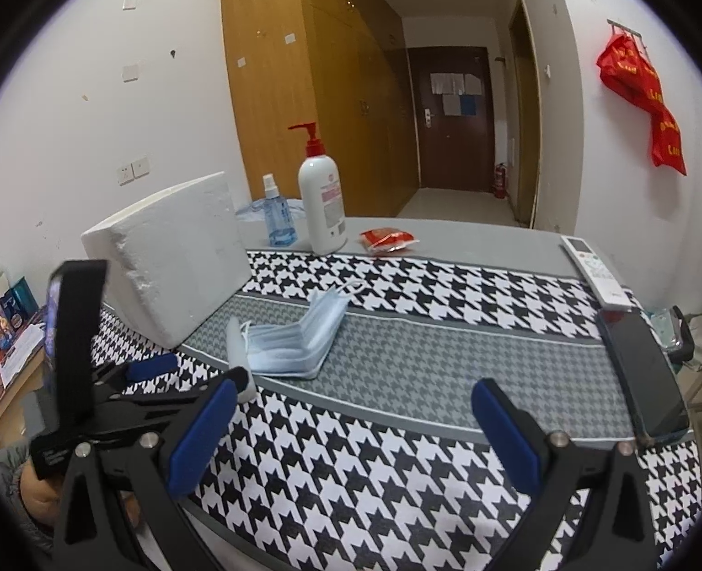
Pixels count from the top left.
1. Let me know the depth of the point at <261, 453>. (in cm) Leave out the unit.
16.7
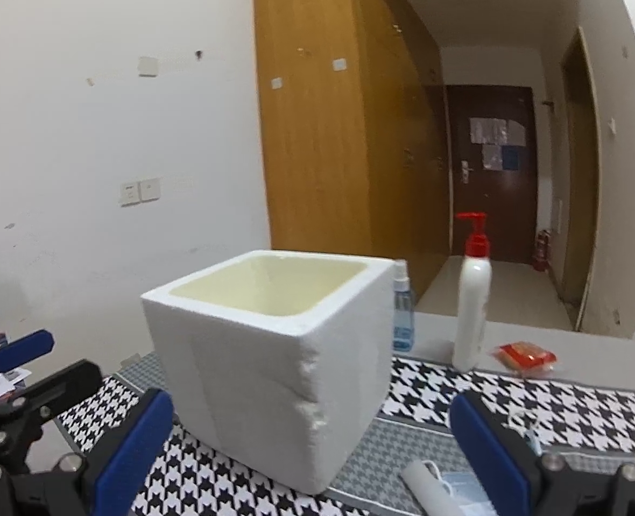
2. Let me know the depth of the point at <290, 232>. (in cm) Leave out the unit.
175.1
